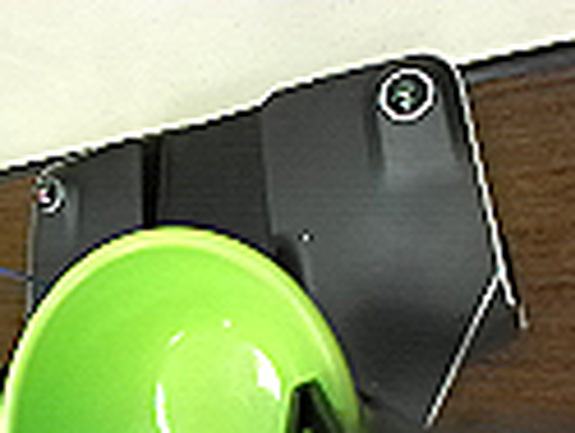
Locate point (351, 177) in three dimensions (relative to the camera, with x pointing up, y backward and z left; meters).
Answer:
(0.043, -0.461, -0.070)

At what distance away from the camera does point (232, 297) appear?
0.19m

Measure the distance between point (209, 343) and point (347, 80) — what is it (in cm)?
37.5

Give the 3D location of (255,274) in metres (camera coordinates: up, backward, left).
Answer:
(-0.024, -0.175, 0.014)

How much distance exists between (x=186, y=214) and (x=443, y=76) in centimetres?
37.0

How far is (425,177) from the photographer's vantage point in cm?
43.3

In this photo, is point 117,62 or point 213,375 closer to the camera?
point 213,375

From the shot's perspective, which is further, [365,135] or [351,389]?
[365,135]

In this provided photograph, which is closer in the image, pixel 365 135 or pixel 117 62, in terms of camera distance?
pixel 365 135

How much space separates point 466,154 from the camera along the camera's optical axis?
1.385ft

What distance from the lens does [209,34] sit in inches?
34.19

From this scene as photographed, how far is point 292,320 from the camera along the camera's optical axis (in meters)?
0.18

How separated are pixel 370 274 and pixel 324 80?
0.23 metres

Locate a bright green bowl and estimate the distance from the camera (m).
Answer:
(181,347), 0.187 m

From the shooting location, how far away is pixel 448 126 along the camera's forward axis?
0.43 m

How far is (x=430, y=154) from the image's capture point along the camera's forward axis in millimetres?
434

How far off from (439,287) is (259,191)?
244mm

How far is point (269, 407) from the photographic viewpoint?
169mm
